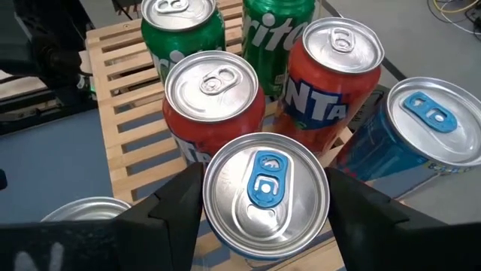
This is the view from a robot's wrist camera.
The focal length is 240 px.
Question: Is a right pan the correct fix for the blue can @ <416, 141> being off-centre?
Answer: Yes.

Question: If a background remover erased everything farther away than the nearer of the green can @ <183, 28> and the silver-blue can @ <266, 191>, would the green can @ <183, 28> be erased?
Answer: Yes.

Question: If both were identical tools, which would look smaller to this wrist camera, the blue can @ <416, 141> or the green can @ <183, 28>?
Answer: The green can.

Question: If something were placed exactly halfway between the green can @ <183, 28> and the silver-blue can @ <266, 191>, would it appear to the right of the green can @ <183, 28>?
Answer: Yes.

Question: Which half of the photo would you search to find the blue can @ <416, 141>, right or left?
Answer: Right.

Question: If a cursor that belongs on the green can @ <183, 28> sat on the silver-blue can @ <266, 191> instead, which way would it be off, right or left?
Answer: Right.

